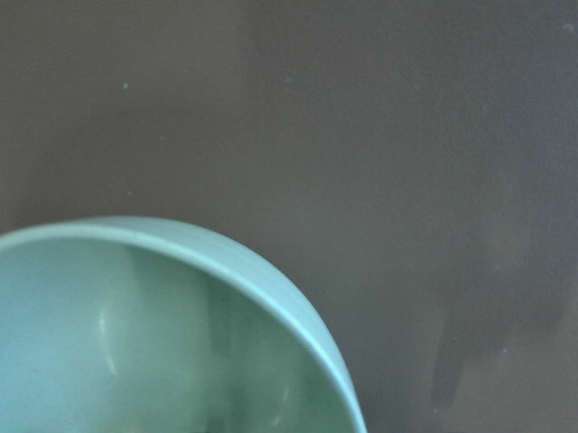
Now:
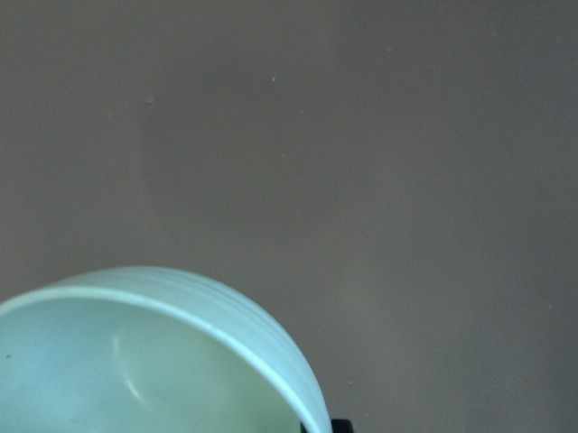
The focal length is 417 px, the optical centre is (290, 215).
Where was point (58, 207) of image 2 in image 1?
out of view
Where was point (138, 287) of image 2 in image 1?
moved
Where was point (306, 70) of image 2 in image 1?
[169, 80]
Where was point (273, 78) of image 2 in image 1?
[119, 82]
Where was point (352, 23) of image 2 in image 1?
[239, 30]
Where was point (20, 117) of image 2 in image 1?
out of view
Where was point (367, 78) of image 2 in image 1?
[250, 108]
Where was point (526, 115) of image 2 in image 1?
[433, 187]
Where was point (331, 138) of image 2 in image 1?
[194, 177]
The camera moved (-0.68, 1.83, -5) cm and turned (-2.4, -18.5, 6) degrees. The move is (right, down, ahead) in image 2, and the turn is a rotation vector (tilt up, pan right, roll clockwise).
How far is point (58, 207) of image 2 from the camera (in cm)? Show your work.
In image 1: out of view, so can't triangulate
Depth by eye ≈ 30.2 cm
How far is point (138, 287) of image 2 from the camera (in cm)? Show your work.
In image 1: it moved, so can't triangulate
Depth by eye ≈ 11.9 cm
